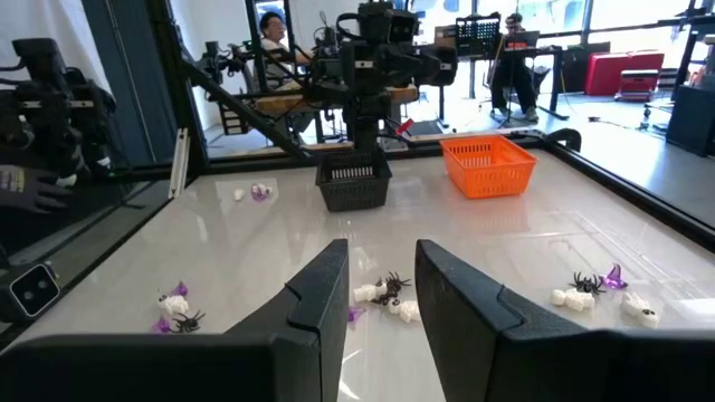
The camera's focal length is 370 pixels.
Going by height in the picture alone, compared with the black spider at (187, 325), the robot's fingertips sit higher.
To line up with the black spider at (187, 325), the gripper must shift left.
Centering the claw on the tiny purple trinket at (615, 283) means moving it 0.241 m right and 0.143 m down.
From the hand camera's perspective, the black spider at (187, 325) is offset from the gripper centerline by 0.179 m down.
